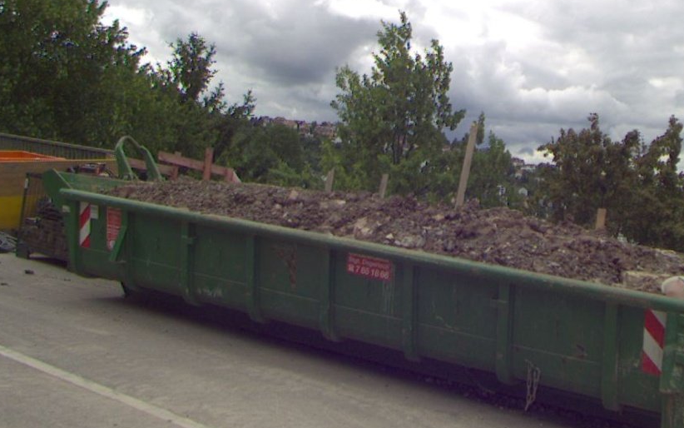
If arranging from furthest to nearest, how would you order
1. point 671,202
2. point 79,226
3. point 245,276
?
1. point 671,202
2. point 79,226
3. point 245,276

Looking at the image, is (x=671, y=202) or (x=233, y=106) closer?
(x=671, y=202)

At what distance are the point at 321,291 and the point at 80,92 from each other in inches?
783

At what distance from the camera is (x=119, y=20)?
24.0 m

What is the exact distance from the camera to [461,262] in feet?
18.5

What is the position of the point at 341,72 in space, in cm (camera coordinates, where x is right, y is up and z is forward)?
(3, 341, 2050)

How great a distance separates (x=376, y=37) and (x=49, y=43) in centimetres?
1026

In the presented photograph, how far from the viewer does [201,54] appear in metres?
34.6

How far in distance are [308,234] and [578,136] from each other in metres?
12.0

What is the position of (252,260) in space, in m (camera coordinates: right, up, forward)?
(-0.70, -0.36, 6.75)

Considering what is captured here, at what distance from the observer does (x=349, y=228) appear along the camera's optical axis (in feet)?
21.8

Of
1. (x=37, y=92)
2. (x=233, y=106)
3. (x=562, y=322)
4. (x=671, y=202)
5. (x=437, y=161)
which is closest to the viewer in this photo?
(x=562, y=322)

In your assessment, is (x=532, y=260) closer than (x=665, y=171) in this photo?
Yes

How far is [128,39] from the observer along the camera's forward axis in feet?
80.4

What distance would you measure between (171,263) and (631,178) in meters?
11.6

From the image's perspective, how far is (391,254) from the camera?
5.90 meters

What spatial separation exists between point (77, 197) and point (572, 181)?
1131 centimetres

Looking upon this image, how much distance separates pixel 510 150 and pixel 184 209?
13.5m

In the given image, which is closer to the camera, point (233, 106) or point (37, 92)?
point (37, 92)

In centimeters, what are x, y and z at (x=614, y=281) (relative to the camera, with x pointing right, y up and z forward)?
(187, -44, 547)

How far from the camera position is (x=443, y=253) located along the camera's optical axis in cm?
593

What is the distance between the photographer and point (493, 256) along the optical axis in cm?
566

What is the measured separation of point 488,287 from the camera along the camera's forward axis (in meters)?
5.53
